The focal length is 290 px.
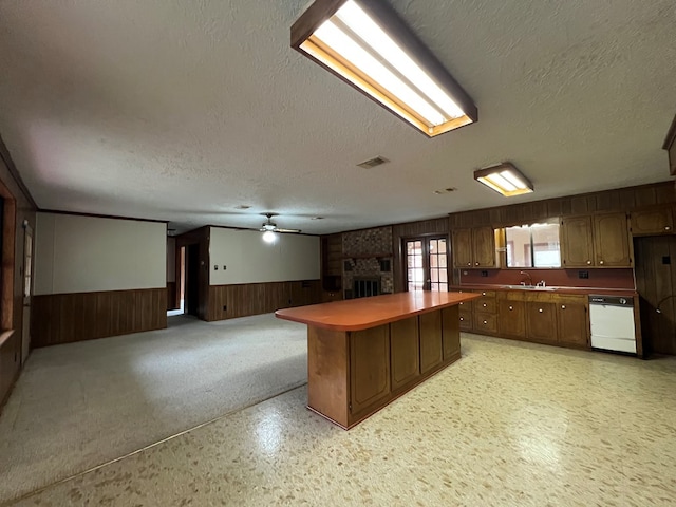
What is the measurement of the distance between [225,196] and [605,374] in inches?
209

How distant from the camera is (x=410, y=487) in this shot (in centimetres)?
169

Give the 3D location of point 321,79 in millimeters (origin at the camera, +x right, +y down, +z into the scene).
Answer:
(-92, -974, 1607)

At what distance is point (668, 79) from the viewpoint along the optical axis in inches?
64.6

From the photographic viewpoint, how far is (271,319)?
23.2 feet

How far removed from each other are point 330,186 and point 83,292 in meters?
5.11

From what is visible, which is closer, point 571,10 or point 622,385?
point 571,10

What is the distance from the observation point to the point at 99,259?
5480 mm

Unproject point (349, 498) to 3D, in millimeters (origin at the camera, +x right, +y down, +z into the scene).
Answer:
(63, 1381, 1619)

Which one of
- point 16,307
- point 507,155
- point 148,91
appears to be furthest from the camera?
point 16,307

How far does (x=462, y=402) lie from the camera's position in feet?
8.85

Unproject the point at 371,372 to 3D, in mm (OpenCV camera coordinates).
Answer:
(297, 1062, 2562)

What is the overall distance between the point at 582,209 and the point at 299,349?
193 inches

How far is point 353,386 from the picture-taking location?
2.39m

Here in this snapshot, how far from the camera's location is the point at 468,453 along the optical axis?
1987 millimetres

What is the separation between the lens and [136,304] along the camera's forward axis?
19.3 ft

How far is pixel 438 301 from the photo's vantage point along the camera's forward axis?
338 cm

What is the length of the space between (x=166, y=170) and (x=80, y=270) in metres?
3.86

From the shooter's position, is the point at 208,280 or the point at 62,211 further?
the point at 208,280

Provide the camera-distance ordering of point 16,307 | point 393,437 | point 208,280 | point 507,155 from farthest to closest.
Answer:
point 208,280
point 16,307
point 507,155
point 393,437

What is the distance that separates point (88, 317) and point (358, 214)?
5.45 m

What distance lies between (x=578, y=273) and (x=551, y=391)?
105 inches
